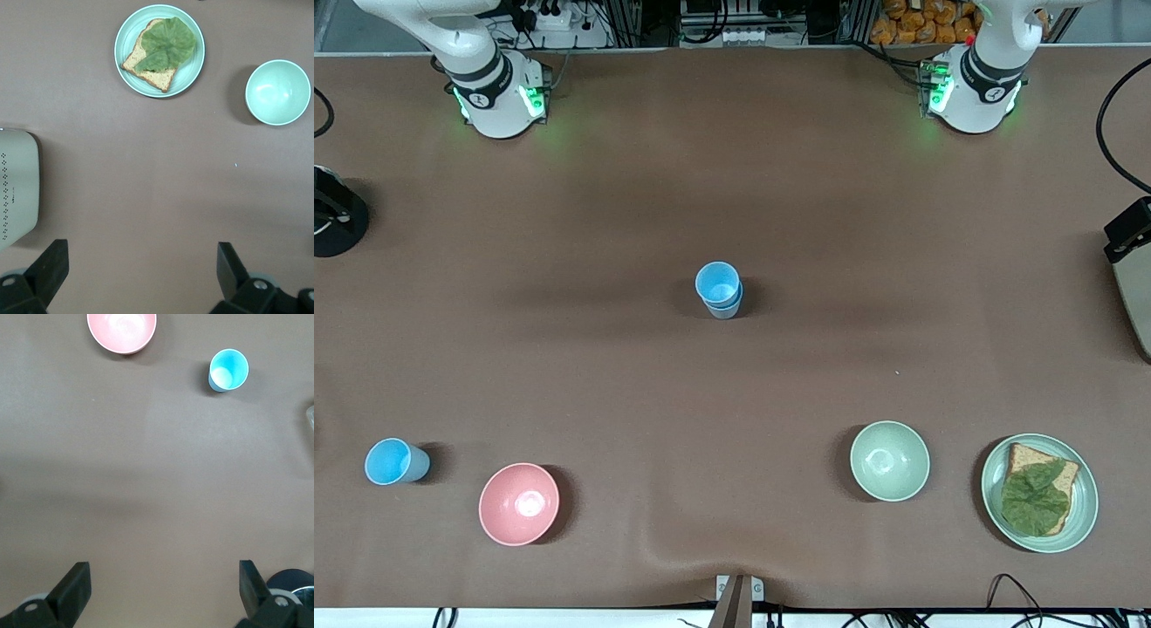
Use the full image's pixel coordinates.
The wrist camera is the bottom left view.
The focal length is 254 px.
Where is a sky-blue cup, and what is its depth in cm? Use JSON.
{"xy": [227, 370], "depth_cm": 53.5}
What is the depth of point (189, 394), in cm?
57.9
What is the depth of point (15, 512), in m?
0.59
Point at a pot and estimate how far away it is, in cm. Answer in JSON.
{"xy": [296, 585], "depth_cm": 56.6}
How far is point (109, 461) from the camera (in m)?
0.59
